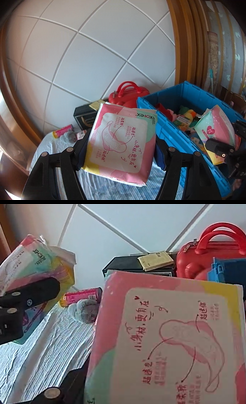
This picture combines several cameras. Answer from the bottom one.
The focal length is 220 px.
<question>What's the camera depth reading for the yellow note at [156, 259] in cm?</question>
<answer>74.6</answer>
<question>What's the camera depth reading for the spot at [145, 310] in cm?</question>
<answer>9.7</answer>
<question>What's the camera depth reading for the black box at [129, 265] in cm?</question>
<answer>79.2</answer>
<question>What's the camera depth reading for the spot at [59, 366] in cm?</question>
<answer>73.9</answer>
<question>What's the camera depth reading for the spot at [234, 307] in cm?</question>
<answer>9.5</answer>
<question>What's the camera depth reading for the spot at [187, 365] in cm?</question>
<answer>8.2</answer>
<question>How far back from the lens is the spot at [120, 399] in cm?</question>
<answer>8.1</answer>
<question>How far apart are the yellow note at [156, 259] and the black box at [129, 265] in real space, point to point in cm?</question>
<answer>10.3</answer>
